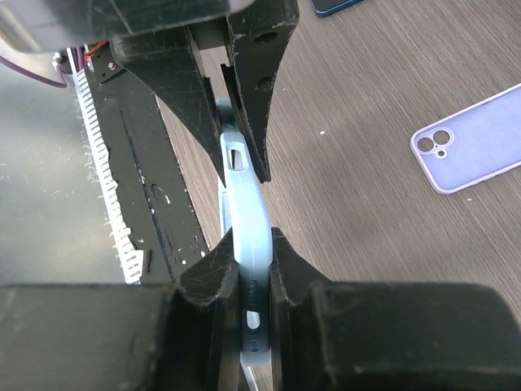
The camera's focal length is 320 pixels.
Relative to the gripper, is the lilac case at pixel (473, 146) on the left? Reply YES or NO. NO
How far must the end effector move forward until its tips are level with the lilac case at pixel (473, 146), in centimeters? 17.0 centimeters more.
